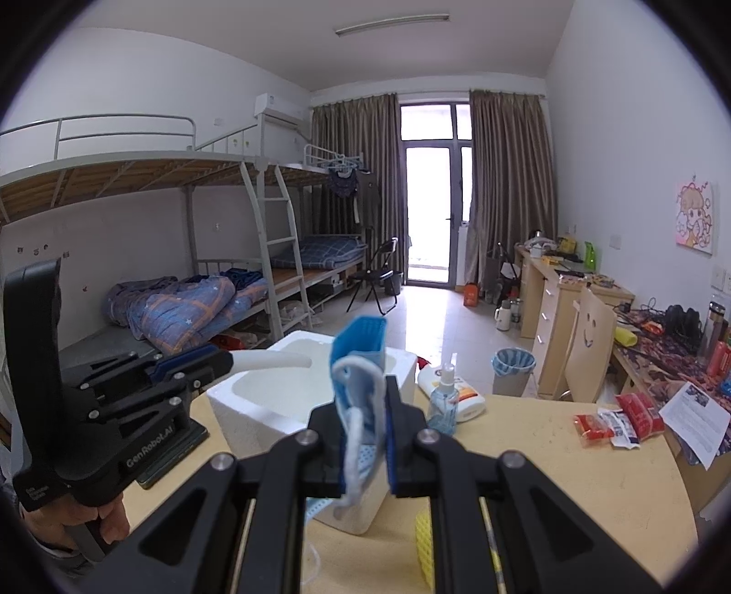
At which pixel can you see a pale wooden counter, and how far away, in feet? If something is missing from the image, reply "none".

(548,462), 1.0 feet

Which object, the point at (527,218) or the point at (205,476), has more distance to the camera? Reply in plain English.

The point at (527,218) is further away.

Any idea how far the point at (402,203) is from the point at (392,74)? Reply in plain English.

Looks like 6.4 feet.

